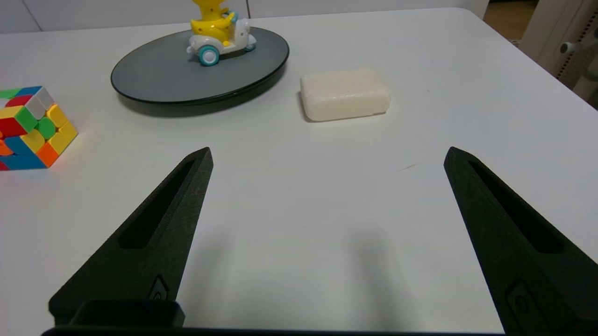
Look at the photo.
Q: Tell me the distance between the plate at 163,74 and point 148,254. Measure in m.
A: 0.396
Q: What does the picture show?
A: A white tabletop with a puzzle cube, a white block and a yellow and white toy on a dark round plate, seen between two black gripper fingers.
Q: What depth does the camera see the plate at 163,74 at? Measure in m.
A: 0.416
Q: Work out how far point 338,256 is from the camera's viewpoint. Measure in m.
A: 0.221
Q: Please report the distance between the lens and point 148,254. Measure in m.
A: 0.084
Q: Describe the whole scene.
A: Two black gripper fingers reach over a white table. A scrambled colourful puzzle cube is at the left edge, and a dark round plate holding a yellow and white wheeled toy is near the back. A plain white block with rounded edges lies to the right of the plate.
